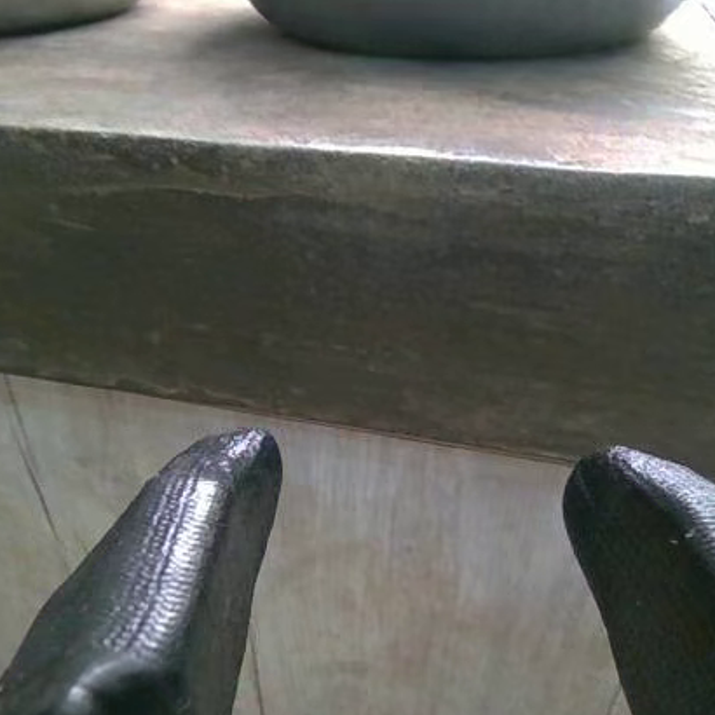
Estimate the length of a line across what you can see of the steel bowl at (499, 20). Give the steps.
Actual size ≈ 12.2 cm
Opposite edges: (269, 20), (661, 20)
Size in the image = 661 - 269 = 392 px
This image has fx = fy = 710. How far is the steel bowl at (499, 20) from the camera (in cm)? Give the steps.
Distance from the camera = focal length * actual size / size in the image = 710 * 12.2 / 392 = 22.1 cm
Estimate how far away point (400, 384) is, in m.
0.185
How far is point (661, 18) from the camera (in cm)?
22.1
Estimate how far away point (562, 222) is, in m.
0.148
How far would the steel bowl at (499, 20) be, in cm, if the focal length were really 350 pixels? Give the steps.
Distance from the camera = focal length * actual size / size in the image = 350 * 12.2 / 392 = 10.9 cm
